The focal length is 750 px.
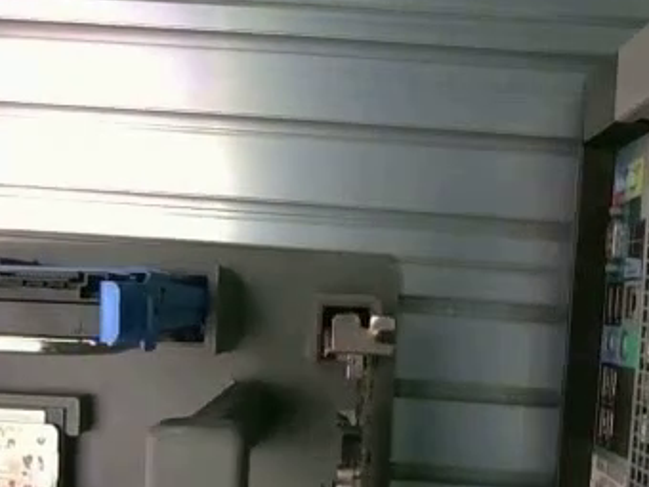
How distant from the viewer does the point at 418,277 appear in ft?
1.171

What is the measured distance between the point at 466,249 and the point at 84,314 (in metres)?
0.204

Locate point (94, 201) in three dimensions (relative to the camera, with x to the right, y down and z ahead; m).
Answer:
(-0.111, -0.020, 0.363)

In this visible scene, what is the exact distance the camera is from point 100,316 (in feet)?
0.664

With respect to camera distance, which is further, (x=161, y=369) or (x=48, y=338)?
(x=161, y=369)

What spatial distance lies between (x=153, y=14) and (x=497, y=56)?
0.539ft

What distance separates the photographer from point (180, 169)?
1.189 feet

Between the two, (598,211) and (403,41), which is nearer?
(598,211)

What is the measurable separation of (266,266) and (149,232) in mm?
59

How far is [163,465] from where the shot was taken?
0.209 metres

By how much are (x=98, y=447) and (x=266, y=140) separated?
166 mm

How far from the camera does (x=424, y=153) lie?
361mm

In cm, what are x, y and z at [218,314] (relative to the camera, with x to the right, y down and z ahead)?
(-4.5, 3.0, 31.7)

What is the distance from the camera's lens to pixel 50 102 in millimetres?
367

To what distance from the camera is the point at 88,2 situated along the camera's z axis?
0.370 m

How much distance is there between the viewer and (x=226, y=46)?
0.366 metres

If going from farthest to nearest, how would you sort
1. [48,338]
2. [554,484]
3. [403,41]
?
[403,41], [554,484], [48,338]

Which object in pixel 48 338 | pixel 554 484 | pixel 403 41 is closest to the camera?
pixel 48 338

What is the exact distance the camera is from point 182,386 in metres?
0.349

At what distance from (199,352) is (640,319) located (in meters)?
0.192

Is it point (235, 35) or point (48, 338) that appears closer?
point (48, 338)

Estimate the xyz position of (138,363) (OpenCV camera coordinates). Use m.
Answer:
(-0.088, 0.057, 0.350)

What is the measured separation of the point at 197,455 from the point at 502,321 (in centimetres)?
19.0
